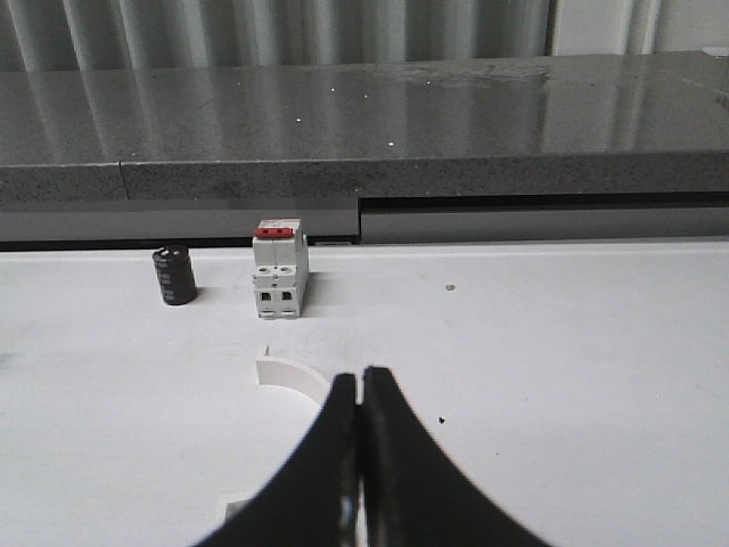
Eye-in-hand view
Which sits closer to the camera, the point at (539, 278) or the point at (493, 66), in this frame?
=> point at (539, 278)
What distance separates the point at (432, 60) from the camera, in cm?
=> 104.1
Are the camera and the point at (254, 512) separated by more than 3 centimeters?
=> Yes.
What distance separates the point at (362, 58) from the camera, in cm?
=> 104.2
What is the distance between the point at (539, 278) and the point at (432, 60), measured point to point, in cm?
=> 65.3
